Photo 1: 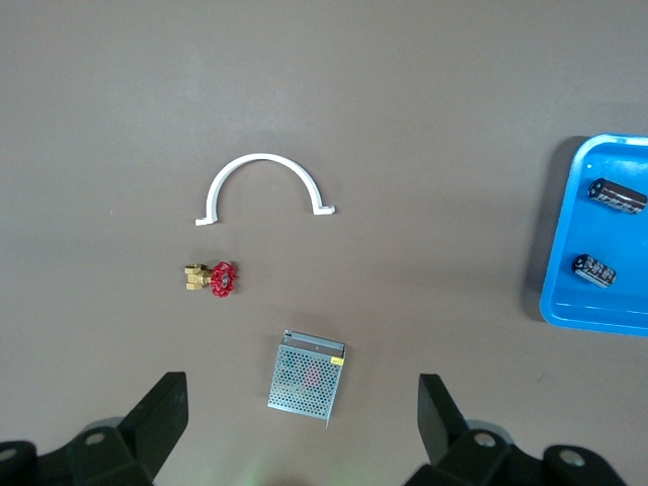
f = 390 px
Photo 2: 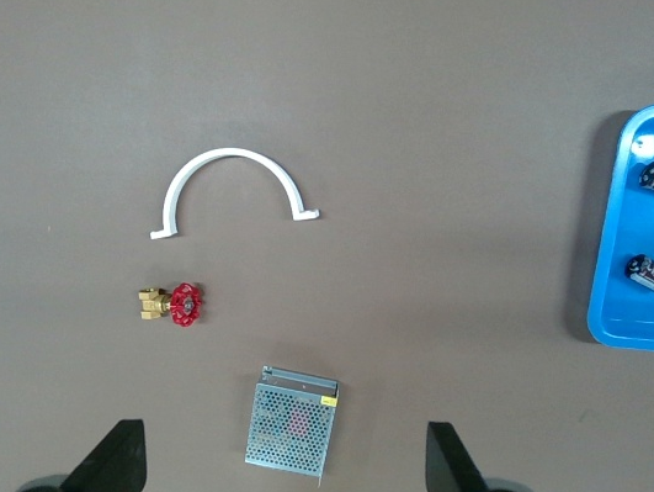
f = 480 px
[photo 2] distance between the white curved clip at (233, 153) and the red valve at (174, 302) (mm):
185
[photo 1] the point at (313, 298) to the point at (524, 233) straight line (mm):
319
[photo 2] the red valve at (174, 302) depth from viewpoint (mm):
549
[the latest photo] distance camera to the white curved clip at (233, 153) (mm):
547
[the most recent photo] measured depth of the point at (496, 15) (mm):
527
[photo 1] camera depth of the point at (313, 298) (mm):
599
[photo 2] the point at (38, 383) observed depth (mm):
620
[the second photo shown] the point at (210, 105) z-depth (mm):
557
